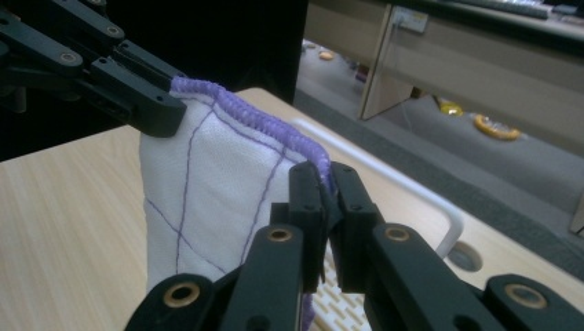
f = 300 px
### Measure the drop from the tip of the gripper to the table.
0.248 meters.

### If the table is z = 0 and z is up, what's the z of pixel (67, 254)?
0.000 meters.

